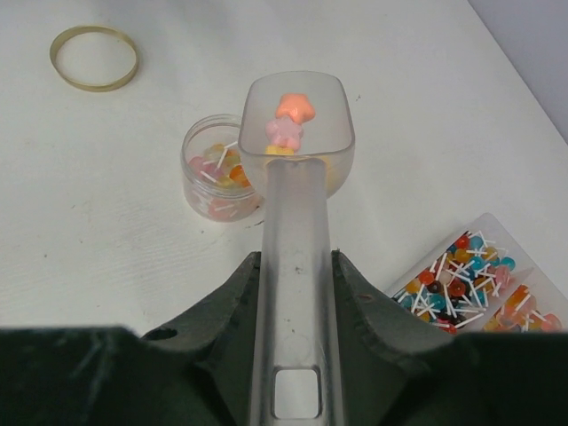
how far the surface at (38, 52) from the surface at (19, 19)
0.054 m

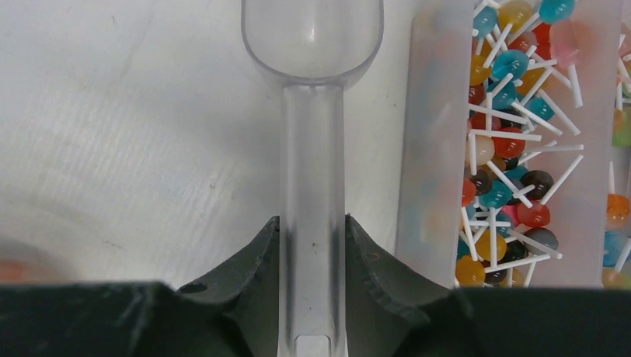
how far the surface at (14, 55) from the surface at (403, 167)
0.196 m

